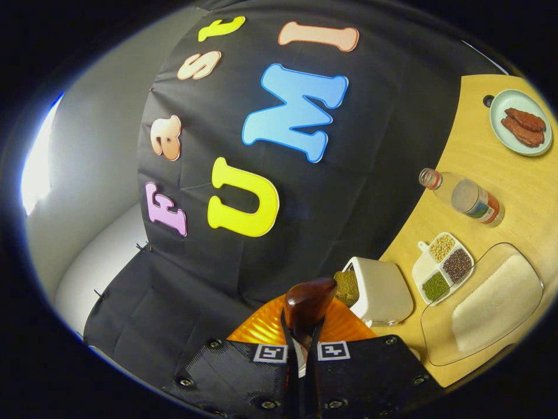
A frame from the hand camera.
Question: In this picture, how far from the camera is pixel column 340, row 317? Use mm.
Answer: It's 91 millimetres away.

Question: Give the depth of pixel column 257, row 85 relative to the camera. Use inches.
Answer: Depth: 20.6 inches.

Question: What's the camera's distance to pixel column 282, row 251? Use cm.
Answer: Roughly 76.5 centimetres from the viewpoint.

